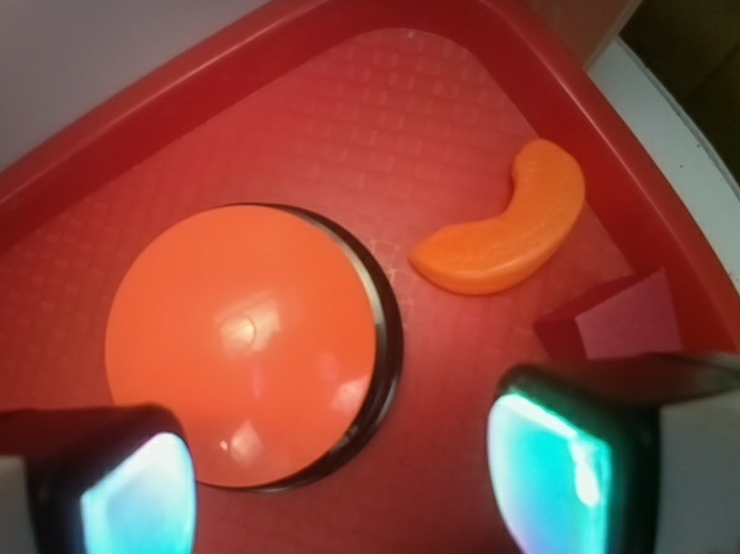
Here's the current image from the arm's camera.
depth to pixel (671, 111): 150 millimeters
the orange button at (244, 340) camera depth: 96 millimeters
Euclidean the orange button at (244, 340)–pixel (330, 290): 24 millimeters
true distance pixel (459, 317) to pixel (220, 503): 96 millimeters
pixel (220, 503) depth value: 121 millimeters
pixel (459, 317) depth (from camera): 131 millimeters
